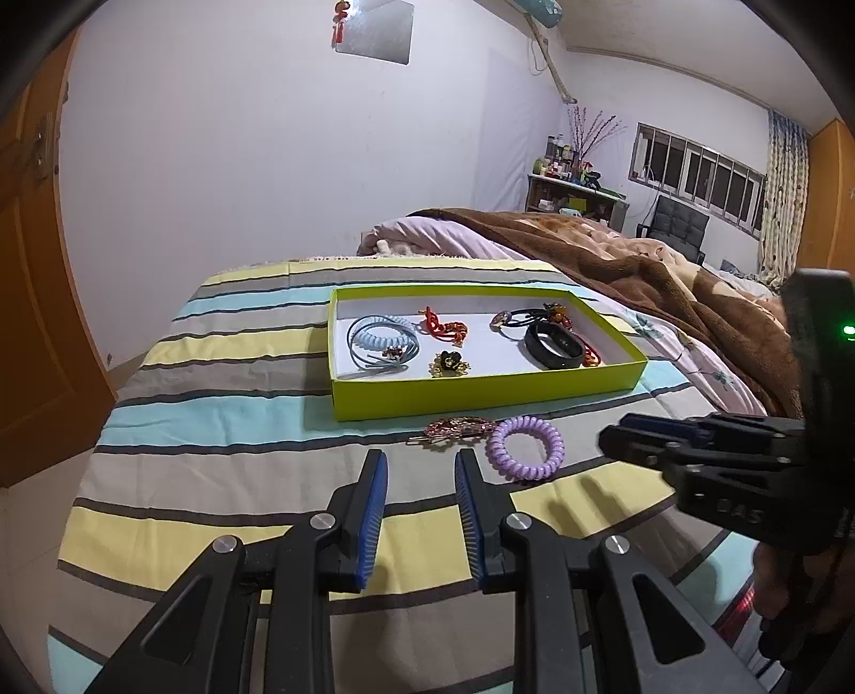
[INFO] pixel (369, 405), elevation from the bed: 1.6 centimeters.
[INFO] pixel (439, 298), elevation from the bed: 1.9 centimeters.
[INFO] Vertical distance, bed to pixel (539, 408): 0.0 centimeters.
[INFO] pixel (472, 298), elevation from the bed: 1.9 centimeters.
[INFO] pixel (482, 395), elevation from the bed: 1.6 centimeters.
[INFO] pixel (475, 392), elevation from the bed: 2.0 centimeters.
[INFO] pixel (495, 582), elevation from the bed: 8.7 centimeters.
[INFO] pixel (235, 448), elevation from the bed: 0.0 centimeters.
